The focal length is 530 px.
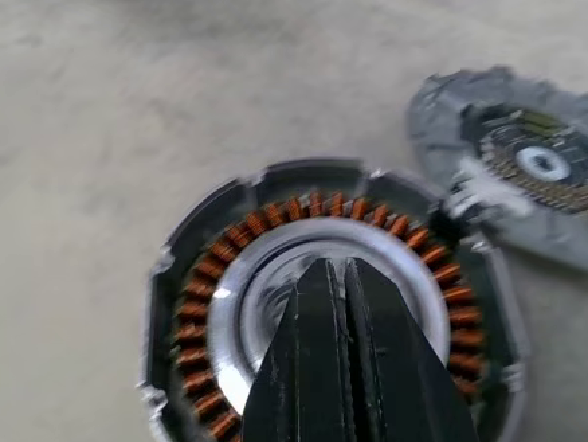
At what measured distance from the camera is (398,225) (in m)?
0.140

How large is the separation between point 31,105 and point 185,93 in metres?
0.057

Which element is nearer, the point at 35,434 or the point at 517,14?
the point at 35,434

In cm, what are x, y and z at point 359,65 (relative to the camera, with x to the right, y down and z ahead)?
(2.5, -6.0, 20.0)

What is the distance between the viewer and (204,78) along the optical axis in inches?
7.74

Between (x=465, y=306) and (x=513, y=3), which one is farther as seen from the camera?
(x=513, y=3)

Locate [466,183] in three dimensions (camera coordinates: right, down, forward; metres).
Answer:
(0.046, -0.010, 0.141)

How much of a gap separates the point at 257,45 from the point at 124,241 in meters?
0.096

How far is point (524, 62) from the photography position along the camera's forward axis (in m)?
0.199

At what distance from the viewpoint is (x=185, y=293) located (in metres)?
0.132

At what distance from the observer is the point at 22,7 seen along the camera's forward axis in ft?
0.720

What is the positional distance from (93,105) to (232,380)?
0.397ft

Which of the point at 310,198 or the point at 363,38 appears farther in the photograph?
the point at 363,38

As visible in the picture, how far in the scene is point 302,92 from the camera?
7.61 inches

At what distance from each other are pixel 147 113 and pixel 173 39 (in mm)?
40

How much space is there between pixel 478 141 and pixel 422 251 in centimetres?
4.5

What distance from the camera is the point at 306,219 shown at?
0.141 m

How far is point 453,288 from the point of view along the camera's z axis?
13.3 centimetres

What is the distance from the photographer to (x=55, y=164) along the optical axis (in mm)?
176

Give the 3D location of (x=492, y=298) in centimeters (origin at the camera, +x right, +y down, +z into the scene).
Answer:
(4.7, 1.8, 12.8)
